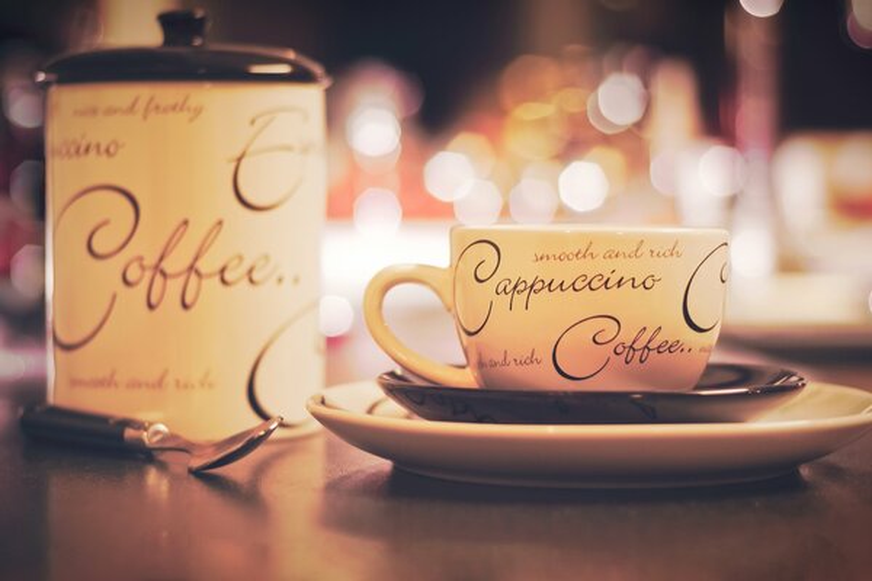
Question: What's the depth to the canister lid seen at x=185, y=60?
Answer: 703 mm

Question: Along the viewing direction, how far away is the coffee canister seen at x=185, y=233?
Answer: 704 mm

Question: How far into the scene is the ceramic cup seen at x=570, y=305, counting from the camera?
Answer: 634 mm

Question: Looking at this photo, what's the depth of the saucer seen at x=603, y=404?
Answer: 591 mm

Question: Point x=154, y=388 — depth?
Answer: 701 mm

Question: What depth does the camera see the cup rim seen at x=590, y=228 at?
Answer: 635 mm

